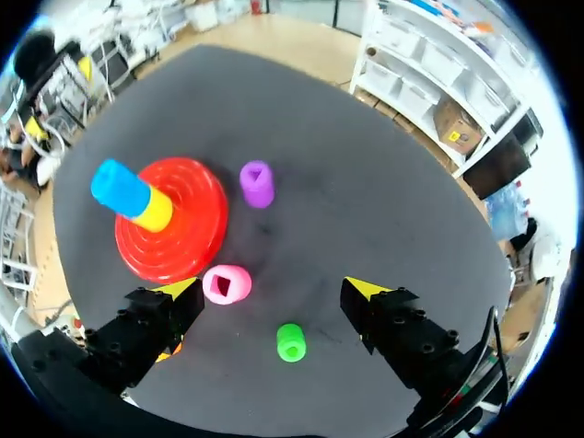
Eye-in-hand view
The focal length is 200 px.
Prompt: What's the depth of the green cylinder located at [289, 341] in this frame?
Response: 5.7 in

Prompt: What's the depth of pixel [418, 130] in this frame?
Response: 49.5 in

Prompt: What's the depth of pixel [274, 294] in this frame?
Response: 8.1 in

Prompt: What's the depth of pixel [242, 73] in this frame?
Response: 12.6 in

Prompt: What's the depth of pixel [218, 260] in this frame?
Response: 8.3 in

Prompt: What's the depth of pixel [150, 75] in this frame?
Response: 13.2 in

